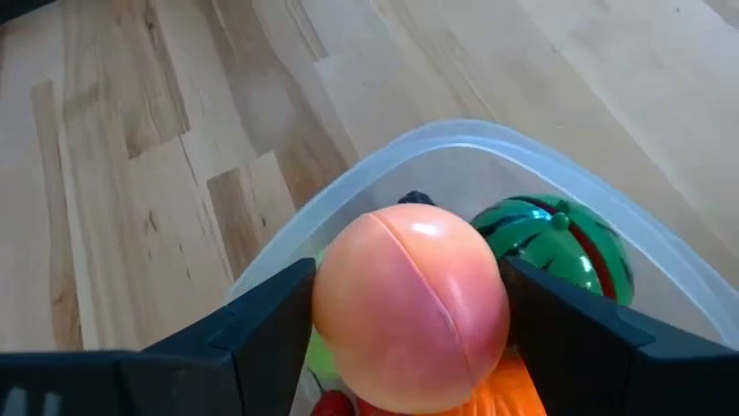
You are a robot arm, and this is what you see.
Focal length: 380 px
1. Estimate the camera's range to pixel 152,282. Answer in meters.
0.200 meters
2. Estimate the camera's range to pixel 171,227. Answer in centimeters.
20.9 centimeters
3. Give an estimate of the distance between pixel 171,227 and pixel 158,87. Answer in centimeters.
10.5 centimeters
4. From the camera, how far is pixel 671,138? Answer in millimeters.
187 millimeters
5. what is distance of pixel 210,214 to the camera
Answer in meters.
0.208 meters
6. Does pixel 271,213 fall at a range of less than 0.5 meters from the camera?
yes
